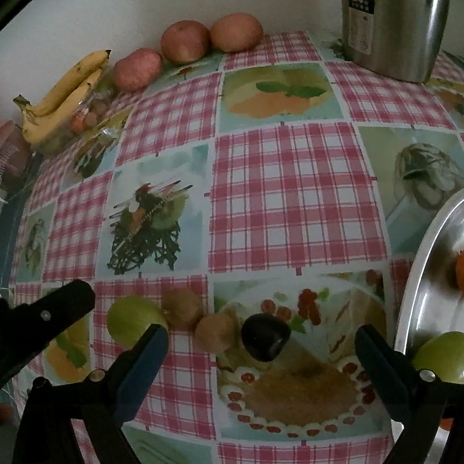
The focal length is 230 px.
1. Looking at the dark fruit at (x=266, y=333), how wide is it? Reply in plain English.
The span of the dark fruit at (x=266, y=333) from edge to edge is 2.5 centimetres.
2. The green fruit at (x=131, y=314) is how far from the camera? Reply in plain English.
The depth of the green fruit at (x=131, y=314) is 12.7 centimetres.
